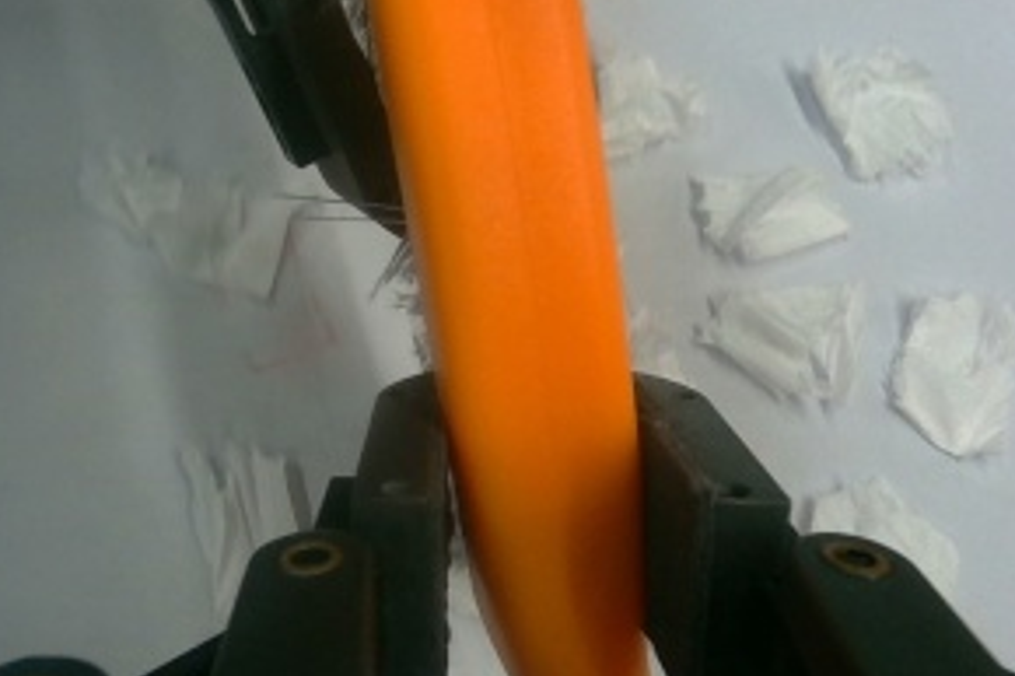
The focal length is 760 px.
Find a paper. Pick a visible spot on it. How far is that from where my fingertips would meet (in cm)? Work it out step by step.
Where the fingertips would meet: pixel (527, 439), depth ≈ 11.2 cm
Paper: pixel (971, 338), depth ≈ 24.0 cm
Forward = object depth - fingertip depth = 24.0 - 11.2 = 12.8 cm
Right of the fingertips ≈ 15.1 cm
Down from the fingertips ≈ -2.5 cm
Total distance = √(forward² + right² + down²) = √(12.8² + 15.1² + (-2.5)²) = 20.0 cm
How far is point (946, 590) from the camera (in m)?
0.208
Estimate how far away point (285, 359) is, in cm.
20.0
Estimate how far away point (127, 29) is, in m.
0.226
